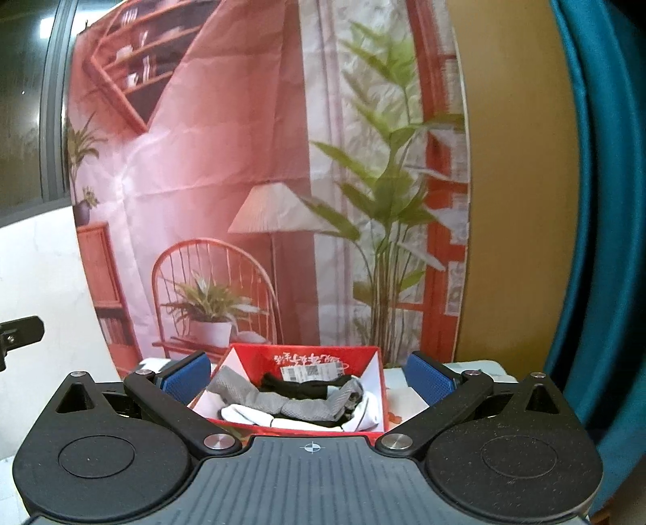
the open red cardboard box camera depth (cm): 51.0
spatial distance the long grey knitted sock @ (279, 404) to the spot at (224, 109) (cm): 71.4
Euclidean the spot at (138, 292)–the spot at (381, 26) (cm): 108.7
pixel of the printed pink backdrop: (226, 161)
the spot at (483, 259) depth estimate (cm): 69.3
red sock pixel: Not visible
